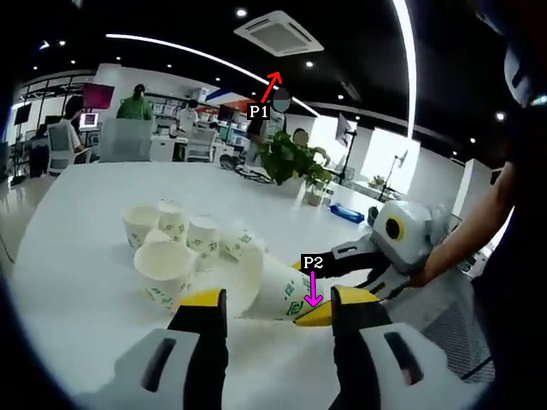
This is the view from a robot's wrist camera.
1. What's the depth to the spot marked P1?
3.81 meters
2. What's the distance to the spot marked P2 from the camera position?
0.16 meters
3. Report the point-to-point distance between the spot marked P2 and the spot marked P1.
5.08 meters
